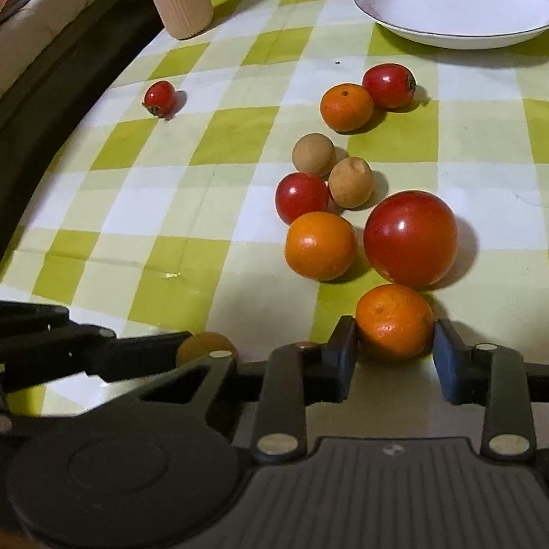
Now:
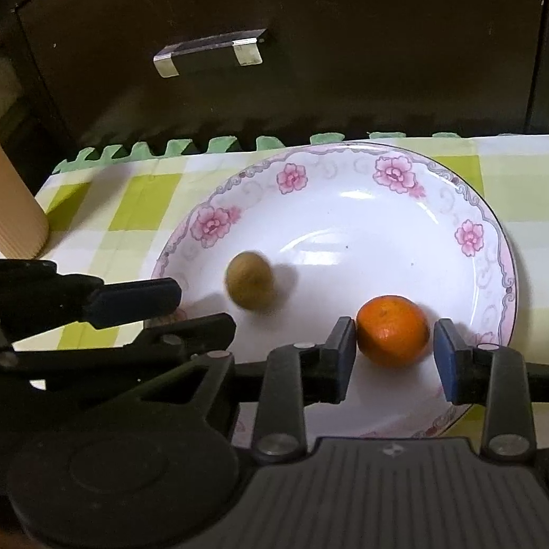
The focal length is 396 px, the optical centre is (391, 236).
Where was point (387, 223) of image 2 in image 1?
out of view
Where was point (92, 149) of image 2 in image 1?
out of view
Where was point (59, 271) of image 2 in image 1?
[233, 30]
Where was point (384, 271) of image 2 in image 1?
[495, 2]
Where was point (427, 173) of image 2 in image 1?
out of view
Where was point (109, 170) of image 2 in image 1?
out of view
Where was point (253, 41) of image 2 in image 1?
out of view
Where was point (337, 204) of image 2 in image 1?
out of view
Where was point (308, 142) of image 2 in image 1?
out of view
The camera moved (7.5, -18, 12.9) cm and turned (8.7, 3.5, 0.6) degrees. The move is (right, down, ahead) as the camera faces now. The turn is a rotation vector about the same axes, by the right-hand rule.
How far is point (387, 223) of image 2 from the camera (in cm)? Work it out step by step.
In image 1: out of view, so can't triangulate
Estimated depth ~ 22.0 cm
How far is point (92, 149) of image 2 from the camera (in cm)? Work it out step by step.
In image 1: out of view, so can't triangulate
Estimated depth ~ 31.7 cm
